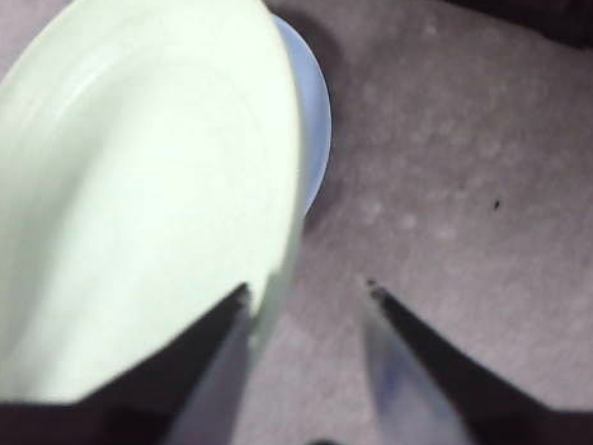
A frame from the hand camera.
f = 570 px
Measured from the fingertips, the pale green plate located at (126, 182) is 0.09 metres away.
